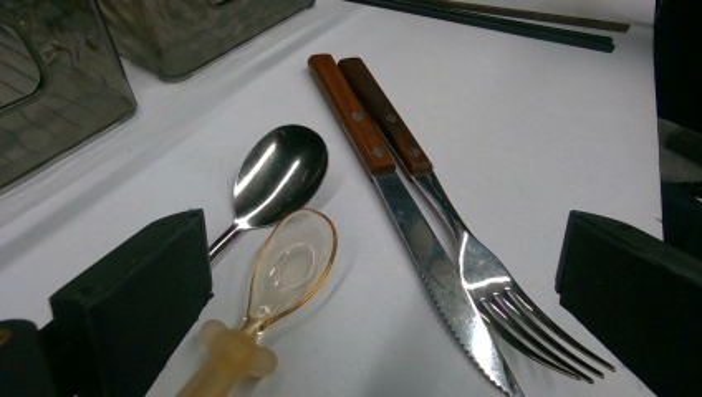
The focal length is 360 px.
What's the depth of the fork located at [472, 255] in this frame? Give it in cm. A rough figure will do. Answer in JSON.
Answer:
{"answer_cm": 16}
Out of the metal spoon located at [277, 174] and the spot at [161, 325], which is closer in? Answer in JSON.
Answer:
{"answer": "spot at [161, 325]"}
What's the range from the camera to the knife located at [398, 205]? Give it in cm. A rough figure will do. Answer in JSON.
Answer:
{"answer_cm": 16}
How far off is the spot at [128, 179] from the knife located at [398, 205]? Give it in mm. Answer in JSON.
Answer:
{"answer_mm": 122}
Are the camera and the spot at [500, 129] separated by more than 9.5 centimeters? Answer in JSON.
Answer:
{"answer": true}
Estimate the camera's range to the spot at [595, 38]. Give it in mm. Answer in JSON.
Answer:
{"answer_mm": 307}
